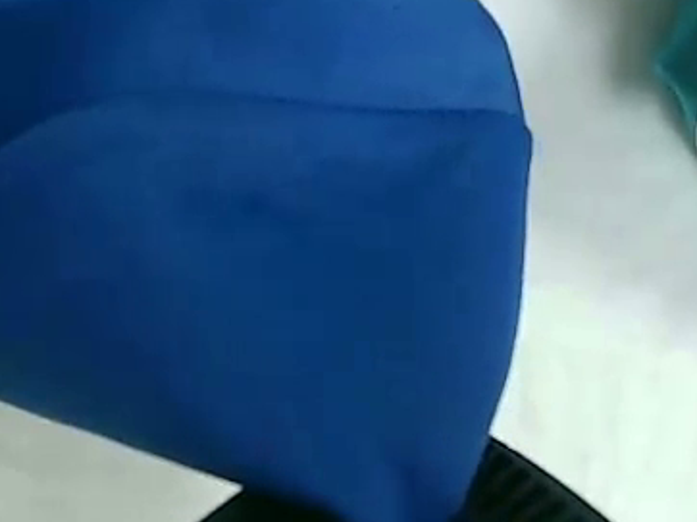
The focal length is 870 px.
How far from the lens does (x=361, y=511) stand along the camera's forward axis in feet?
0.37

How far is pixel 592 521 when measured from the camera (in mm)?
106

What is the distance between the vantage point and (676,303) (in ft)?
0.63

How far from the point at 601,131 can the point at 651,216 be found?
0.02 metres

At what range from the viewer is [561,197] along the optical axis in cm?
19.0

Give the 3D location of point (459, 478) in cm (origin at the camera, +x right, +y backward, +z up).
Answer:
(1.5, -11.6, -2.9)

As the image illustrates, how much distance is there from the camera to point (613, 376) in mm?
194

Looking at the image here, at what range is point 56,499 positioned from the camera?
7.69 inches

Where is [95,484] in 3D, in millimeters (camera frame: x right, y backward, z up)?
(-55, -195, -49)

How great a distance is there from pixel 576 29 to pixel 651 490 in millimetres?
106

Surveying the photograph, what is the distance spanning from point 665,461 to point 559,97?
0.09m

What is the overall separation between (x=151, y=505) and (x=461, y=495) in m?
0.10

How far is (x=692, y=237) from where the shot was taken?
0.19 meters

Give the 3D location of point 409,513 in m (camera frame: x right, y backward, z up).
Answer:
(0.008, -0.115, -0.034)

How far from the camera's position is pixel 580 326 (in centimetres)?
19.3

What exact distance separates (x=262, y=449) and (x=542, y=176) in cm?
10.1

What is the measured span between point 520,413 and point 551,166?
56 millimetres

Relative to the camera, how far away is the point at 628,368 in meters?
0.19
